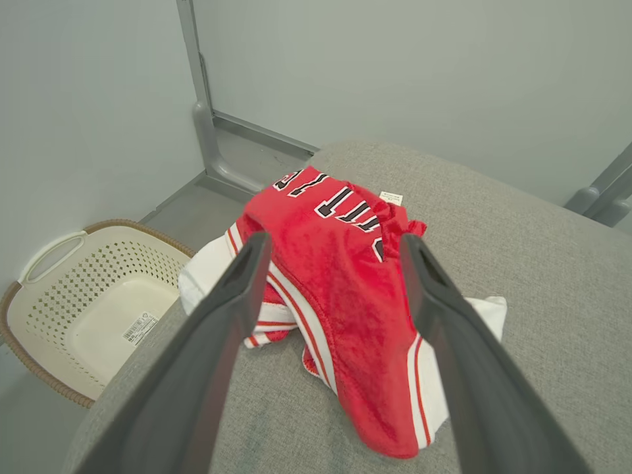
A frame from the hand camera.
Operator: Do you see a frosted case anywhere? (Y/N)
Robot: N
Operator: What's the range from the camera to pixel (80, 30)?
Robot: 16.2in
